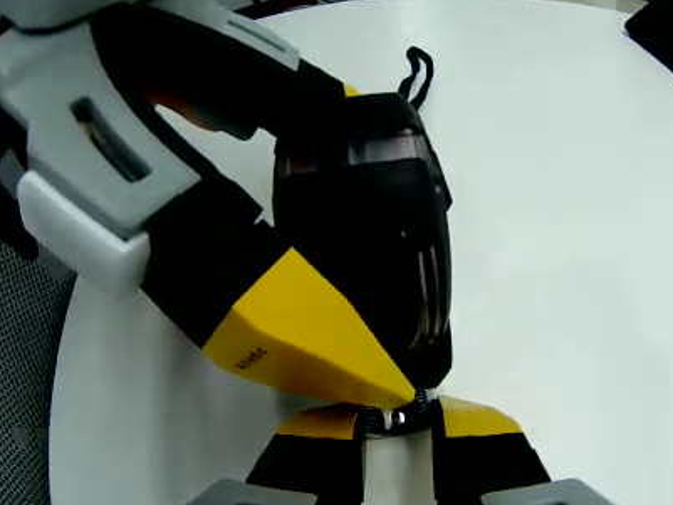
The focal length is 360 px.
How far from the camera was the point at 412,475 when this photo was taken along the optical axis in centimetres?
11.0

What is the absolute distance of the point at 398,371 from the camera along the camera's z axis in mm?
80

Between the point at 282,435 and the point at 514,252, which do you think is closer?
the point at 282,435

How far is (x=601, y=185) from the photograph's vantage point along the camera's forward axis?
0.162 m

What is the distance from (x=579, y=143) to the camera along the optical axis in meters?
0.182

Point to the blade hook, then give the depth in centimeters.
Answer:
[396,420], 11.4 centimeters

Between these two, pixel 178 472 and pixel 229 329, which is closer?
pixel 229 329

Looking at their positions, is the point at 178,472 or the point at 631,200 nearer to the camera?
the point at 178,472

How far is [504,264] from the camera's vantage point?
0.149 meters

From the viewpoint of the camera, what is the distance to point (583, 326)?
0.409 feet

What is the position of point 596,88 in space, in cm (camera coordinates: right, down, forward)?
(21.2, -13.8, 21.4)

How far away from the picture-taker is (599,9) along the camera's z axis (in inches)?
12.93

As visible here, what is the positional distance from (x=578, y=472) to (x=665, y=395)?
2.19 inches

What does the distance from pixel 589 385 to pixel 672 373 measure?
0.048 metres

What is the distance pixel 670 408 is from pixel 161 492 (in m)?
0.226

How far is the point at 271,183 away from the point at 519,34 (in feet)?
0.967

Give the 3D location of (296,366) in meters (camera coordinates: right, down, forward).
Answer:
(-0.009, 0.023, 0.071)

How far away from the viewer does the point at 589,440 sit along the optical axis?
0.323ft
